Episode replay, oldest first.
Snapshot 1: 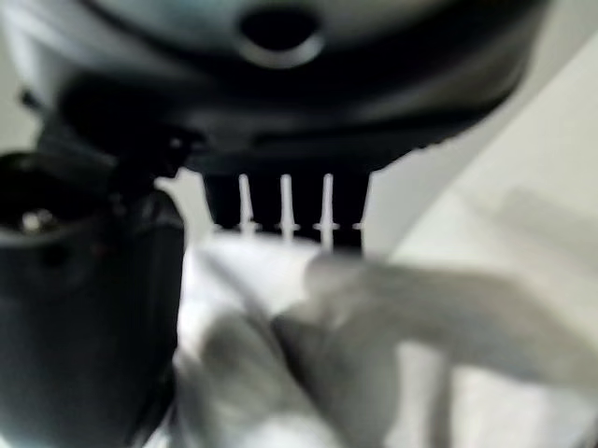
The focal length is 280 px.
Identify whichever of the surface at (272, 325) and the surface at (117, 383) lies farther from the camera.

The surface at (272, 325) sits farther back.

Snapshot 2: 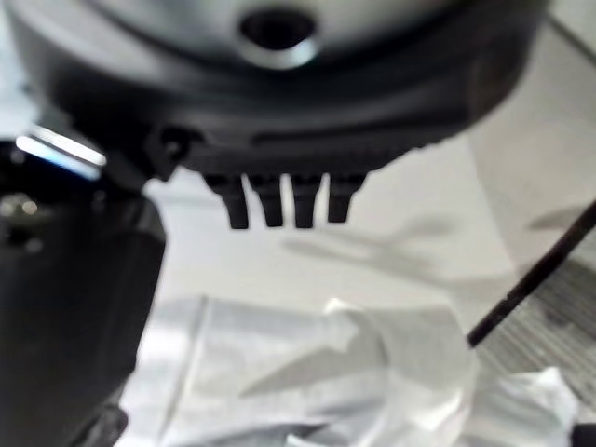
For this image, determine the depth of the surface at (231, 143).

0.065 m, roughly.

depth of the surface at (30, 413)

Approximately 0.045 m.

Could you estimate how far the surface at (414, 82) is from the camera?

That's 0.051 m.

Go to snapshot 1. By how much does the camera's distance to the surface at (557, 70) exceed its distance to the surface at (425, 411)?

Estimated 0.251 m.

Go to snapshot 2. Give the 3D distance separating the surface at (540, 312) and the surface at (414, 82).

That's roughly 0.864 m.

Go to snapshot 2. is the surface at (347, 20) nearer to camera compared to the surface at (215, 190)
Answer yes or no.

yes

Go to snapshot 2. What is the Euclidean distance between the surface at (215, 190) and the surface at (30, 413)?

approx 0.076 m

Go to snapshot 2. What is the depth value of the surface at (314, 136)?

It's about 0.064 m away.

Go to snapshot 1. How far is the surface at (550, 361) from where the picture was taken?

The depth is 0.133 m.

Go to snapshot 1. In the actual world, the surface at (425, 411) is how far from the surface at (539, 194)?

approx 0.366 m

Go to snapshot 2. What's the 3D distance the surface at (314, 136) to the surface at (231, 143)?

It comes to 0.019 m.

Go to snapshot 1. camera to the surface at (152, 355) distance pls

It's about 0.070 m away.

